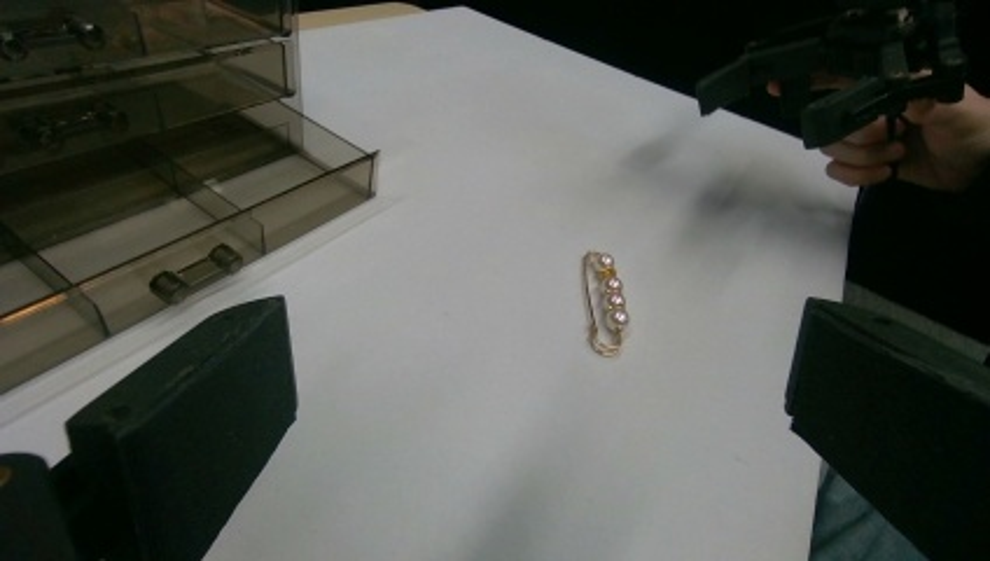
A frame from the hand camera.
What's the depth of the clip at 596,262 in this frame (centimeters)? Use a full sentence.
The clip at 596,262 appears at a camera distance of 28.3 cm.
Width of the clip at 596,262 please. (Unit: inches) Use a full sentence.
The width across the clip at 596,262 works out to 0.7 in.
